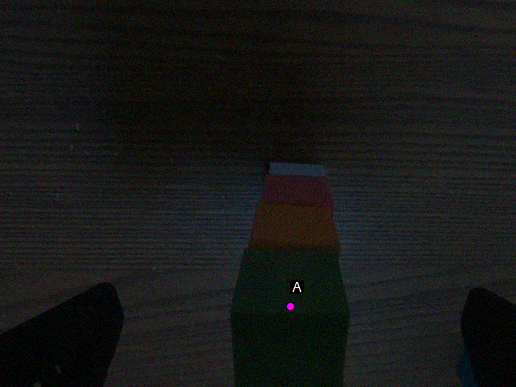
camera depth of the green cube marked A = 7.9 cm
